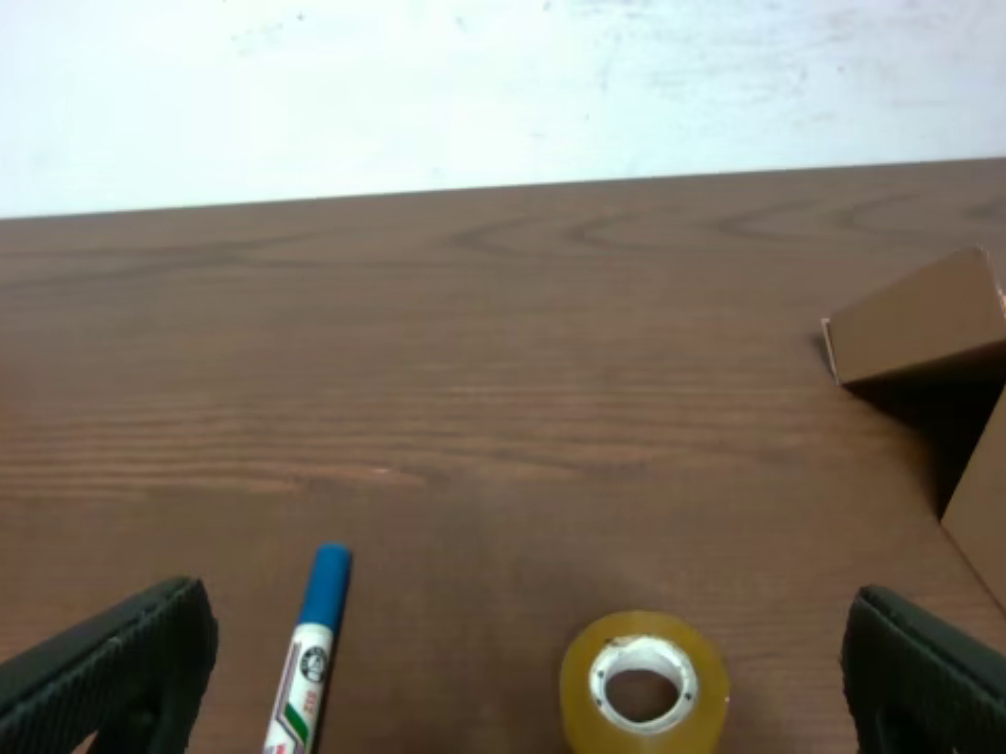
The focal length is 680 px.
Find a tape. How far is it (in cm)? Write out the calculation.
Position in the image: (636, 639)
Opposite edges: (560, 682), (728, 682)
Span in pixels = 728 − 560 = 168 px
Actual span ≈ 5.6 cm
Distance = focal length × actual span ÷ span in pixels = 680 × 5.6 ÷ 168 = 22.7 cm
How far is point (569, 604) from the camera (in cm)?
27.4
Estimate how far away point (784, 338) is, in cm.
40.4
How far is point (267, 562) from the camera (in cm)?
29.9
